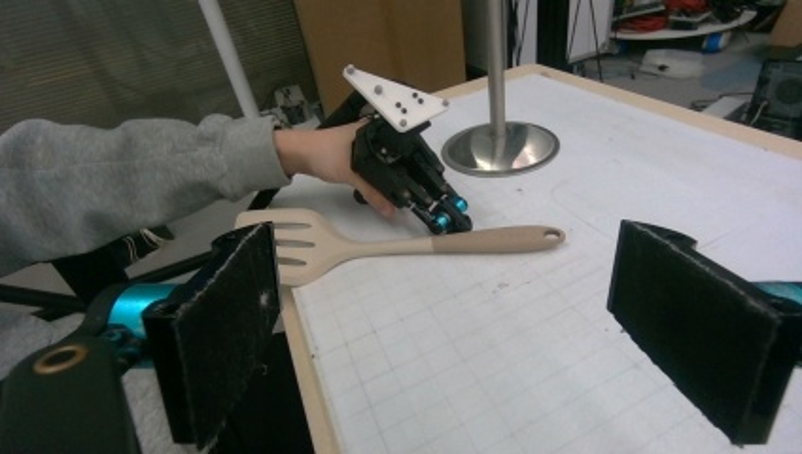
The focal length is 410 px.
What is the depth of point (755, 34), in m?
2.742
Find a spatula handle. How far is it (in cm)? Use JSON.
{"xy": [526, 239], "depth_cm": 36.0}
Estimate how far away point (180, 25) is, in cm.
230.4
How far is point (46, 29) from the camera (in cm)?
212.9
